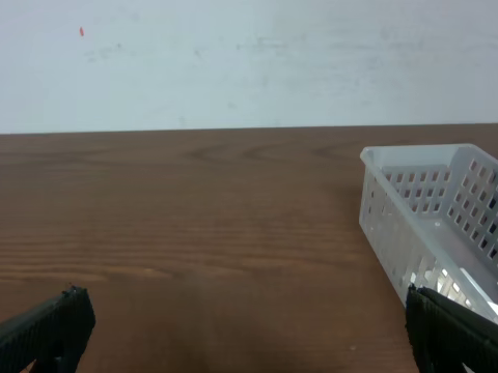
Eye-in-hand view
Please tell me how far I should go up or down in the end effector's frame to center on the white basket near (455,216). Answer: 12.0 centimeters down
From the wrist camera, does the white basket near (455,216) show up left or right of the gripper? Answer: right
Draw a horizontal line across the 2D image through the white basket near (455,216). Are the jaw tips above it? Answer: no
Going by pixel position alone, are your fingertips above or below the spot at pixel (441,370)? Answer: above
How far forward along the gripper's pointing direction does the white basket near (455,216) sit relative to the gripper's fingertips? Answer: about 24.9 centimeters
